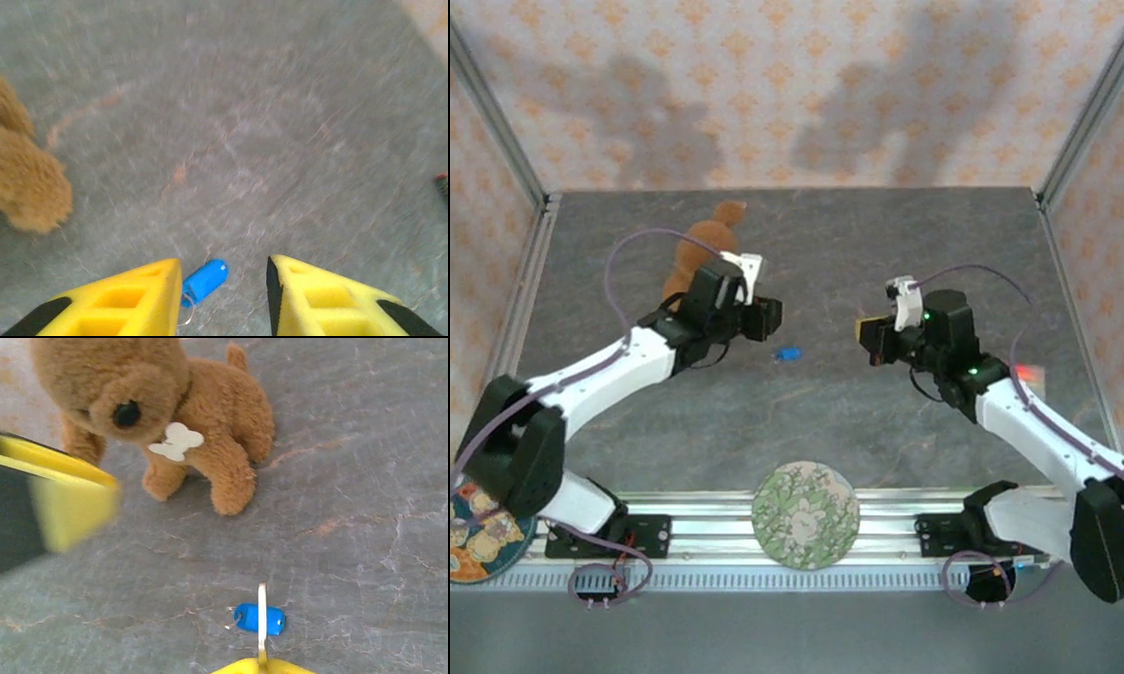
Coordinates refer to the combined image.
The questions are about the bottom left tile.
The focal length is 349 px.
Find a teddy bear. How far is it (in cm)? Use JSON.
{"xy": [170, 406], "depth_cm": 27.9}
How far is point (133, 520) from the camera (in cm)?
45.3
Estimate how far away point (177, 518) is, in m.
0.411
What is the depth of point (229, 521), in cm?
36.8
